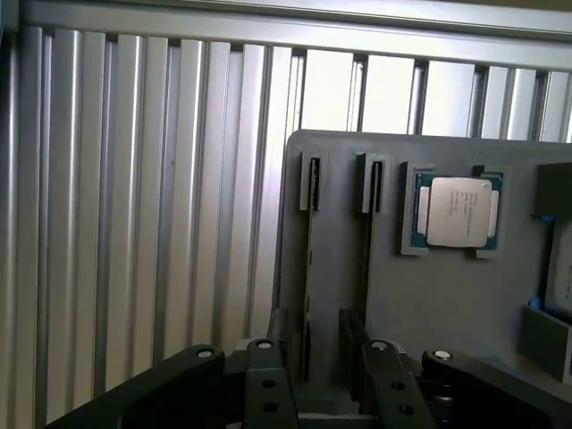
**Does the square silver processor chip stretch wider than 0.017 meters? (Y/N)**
Y

